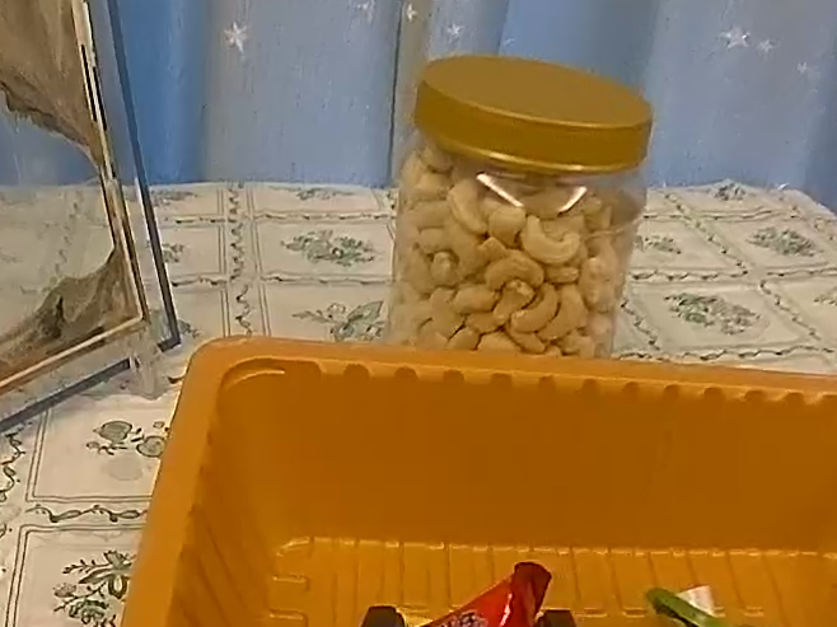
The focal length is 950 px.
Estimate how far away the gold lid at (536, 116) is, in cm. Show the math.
Physical span ≈ 8.9 cm
Edge pixels: (416, 96), (649, 135)
Span in the image = sqrt((649 - 416)^2 + (135 - 96)^2) = 236 px
Distance from the camera = focal length * physical span / span in the image = 950 * 8.9 / 236 = 35.8 cm
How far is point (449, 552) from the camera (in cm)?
33.1
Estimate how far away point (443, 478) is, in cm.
32.2
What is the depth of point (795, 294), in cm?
54.7
